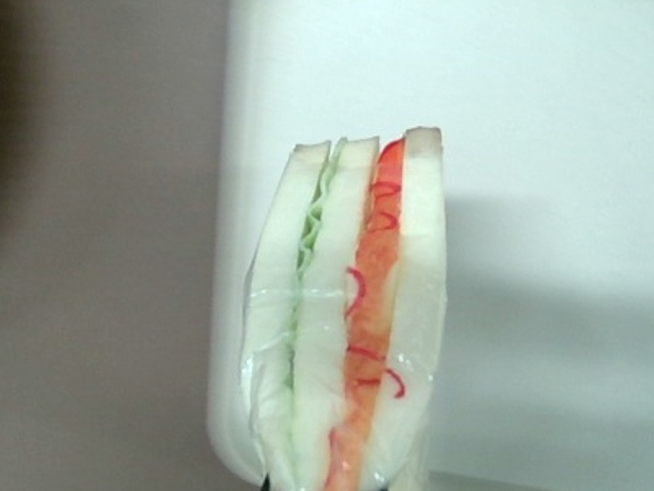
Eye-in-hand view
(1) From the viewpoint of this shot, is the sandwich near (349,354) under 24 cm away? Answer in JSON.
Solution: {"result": true}
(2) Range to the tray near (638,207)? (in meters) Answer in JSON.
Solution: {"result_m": 0.276}
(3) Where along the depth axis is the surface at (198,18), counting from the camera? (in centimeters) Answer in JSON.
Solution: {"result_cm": 30.9}
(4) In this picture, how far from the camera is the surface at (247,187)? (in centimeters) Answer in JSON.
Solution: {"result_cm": 31.4}
